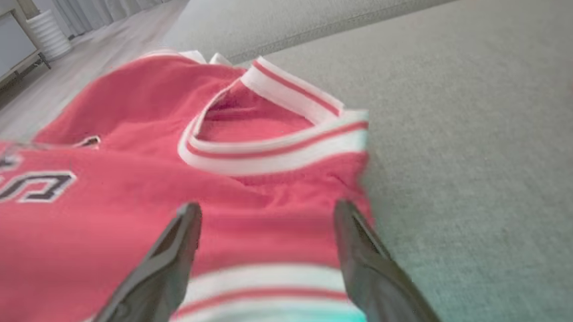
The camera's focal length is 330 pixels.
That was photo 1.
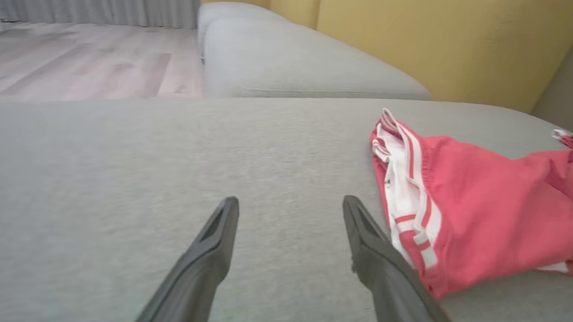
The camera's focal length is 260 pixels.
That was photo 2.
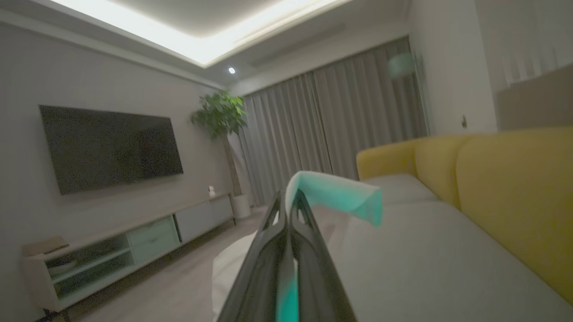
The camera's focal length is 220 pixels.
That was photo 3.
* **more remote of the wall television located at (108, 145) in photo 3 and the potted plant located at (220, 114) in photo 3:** The potted plant
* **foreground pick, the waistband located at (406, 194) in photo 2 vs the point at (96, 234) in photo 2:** The point at (96, 234) in photo 2
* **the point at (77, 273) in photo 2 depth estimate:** 5 inches
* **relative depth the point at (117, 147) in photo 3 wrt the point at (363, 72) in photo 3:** -45 inches
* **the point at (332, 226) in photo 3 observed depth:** 88 inches
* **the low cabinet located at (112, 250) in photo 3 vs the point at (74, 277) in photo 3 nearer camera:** The point at (74, 277) in photo 3
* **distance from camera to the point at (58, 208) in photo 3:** 64 inches
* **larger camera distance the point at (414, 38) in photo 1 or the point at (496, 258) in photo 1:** The point at (414, 38) in photo 1
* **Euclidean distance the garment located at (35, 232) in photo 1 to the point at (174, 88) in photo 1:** 6 inches
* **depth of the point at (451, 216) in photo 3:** 38 inches
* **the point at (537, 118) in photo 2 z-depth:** 20 inches
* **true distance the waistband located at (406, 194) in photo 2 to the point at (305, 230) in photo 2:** 3 inches
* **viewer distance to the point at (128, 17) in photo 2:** 120 inches
